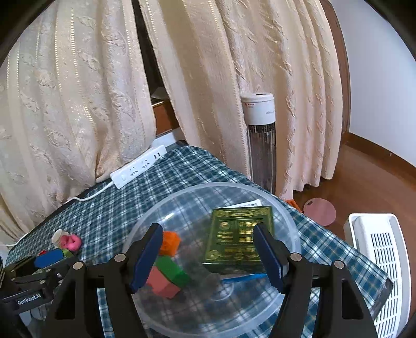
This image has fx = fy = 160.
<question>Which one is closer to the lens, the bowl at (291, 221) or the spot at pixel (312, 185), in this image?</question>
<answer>The bowl at (291, 221)</answer>
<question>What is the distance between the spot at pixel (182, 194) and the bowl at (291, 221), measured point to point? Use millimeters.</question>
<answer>174 mm</answer>
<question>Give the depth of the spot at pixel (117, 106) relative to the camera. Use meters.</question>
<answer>0.303 m</answer>
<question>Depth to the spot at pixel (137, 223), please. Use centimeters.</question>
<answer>23.0 cm</answer>
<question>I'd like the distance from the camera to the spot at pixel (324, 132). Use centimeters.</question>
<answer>83.3 cm</answer>
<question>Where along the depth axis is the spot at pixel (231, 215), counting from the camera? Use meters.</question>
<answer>0.164 m</answer>
